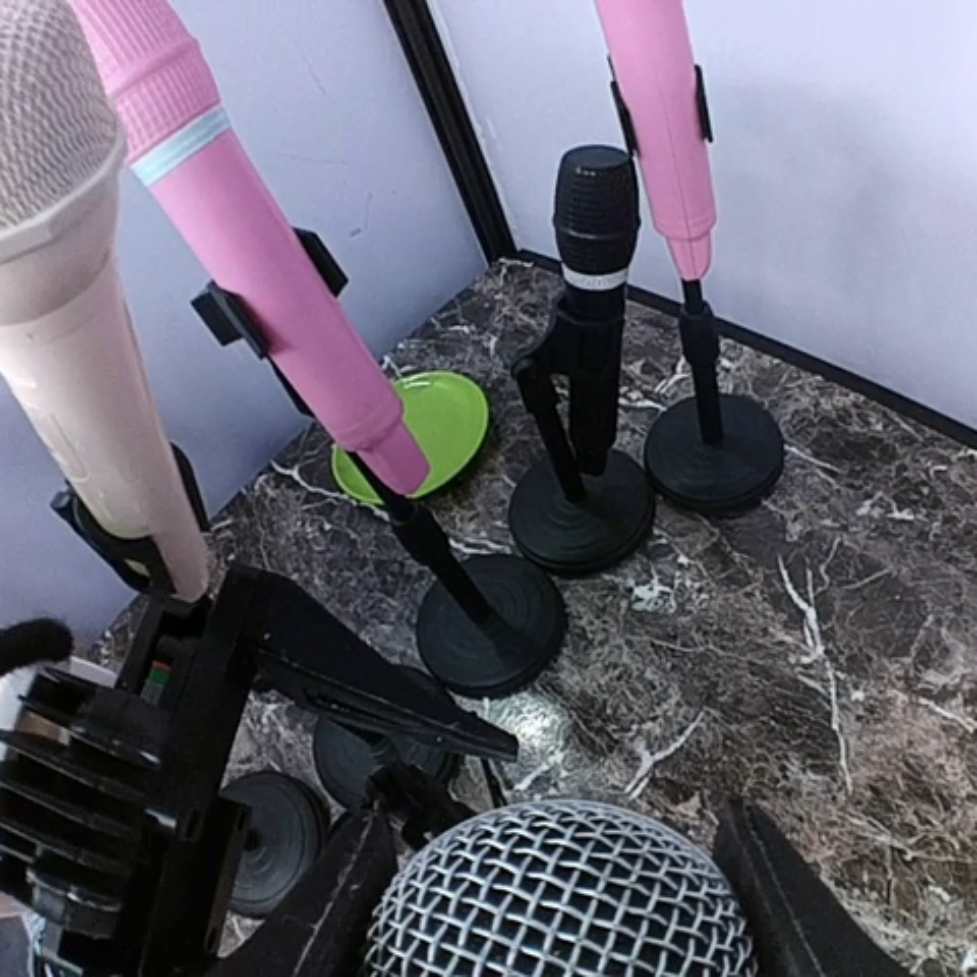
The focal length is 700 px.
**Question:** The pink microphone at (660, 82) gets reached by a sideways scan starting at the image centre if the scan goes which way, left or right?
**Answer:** right

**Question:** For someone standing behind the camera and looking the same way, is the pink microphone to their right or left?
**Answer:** right

